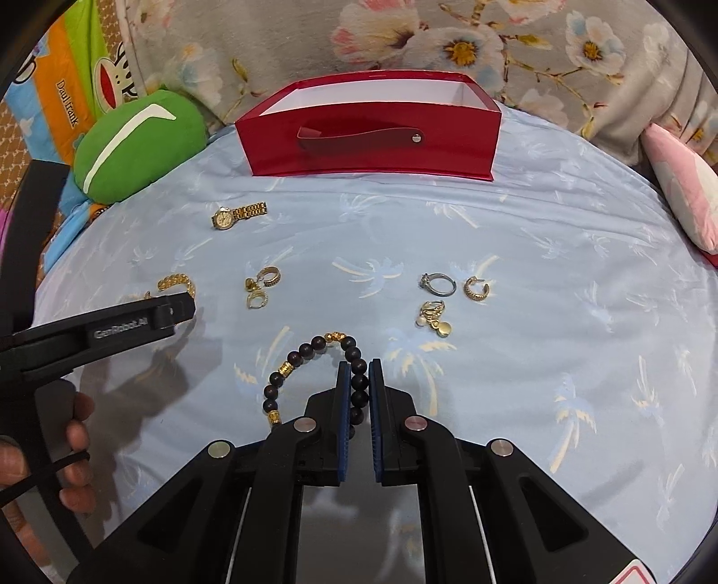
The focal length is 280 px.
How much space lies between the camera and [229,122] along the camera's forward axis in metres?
0.534

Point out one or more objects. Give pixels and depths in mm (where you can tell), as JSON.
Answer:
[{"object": "pink pillow", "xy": [687, 196]}, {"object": "dark bead bracelet", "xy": [291, 359]}, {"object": "green cushion", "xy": [135, 144]}, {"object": "watch", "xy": [234, 216], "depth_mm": 262}, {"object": "floral blanket", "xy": [403, 41]}]

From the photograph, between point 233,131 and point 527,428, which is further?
point 233,131

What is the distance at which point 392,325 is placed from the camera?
16.8cm

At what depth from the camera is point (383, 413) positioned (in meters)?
0.082

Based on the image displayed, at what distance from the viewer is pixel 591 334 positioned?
0.147 metres

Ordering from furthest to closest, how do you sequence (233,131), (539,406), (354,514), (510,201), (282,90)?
1. (233,131)
2. (282,90)
3. (510,201)
4. (539,406)
5. (354,514)

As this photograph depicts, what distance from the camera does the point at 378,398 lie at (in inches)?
3.56

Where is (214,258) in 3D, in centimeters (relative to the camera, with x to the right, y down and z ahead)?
(-13.3, -4.0, 22.7)

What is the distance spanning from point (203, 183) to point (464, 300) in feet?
1.299

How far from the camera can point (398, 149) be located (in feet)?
0.948

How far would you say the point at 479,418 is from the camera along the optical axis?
0.409ft

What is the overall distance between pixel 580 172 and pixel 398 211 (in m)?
0.381

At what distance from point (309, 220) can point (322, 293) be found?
96 mm

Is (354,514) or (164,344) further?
(164,344)

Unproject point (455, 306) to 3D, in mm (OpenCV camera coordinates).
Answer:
(62, 3, 174)

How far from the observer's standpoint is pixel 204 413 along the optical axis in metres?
0.133

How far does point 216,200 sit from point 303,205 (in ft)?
0.434
